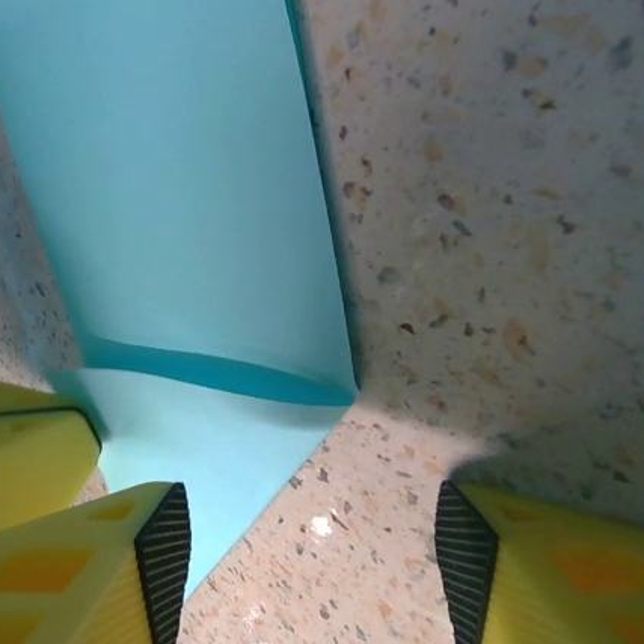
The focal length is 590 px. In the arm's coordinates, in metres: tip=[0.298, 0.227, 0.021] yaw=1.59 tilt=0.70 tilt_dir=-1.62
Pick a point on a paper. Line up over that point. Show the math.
Paper: pixel (138, 50)
Where the gripper would land: (364, 465)
Error right in the picture ≈ -0.050 m
Error up in the picture ≈ 0.067 m
Picture right, in the arm's axes = (cos(yaw), sin(yaw)) = (cos(1.59), sin(1.59)) = (-0.019, 1.000)
Picture up, in the arm's axes = (-sin(yaw), cos(yaw)) = (-1.000, -0.019)
Move = error right × picture right + error up × picture up = -0.050 × (-0.019, 1.000) + 0.067 × (-1.000, -0.019) = (-0.066, -0.051) m
New position = tip + move = (0.298, 0.227) + (-0.066, -0.051) = (0.232, 0.176) m
Length of the move = √((-0.066)² + (-0.051)²) = 0.083 m
Lined up already (within 0.02 m)? 0.083 ≥ 0.02, so no
